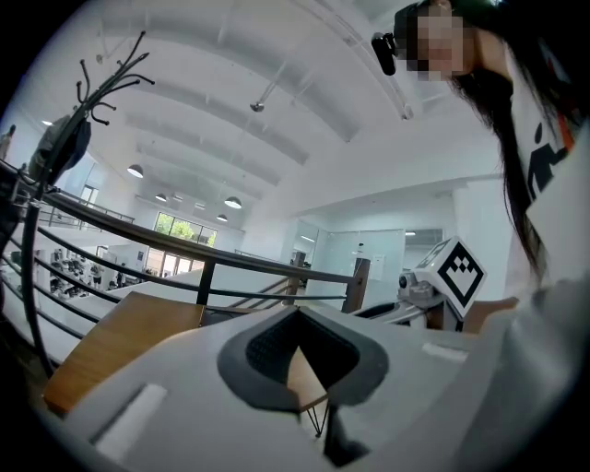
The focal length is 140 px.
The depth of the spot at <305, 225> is 14.9 ft.
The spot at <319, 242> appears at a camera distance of 15.1 ft.
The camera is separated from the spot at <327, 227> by 15.6 ft.
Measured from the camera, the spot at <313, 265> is 14.6 ft away.
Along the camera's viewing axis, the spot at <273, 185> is 14.3 ft out.
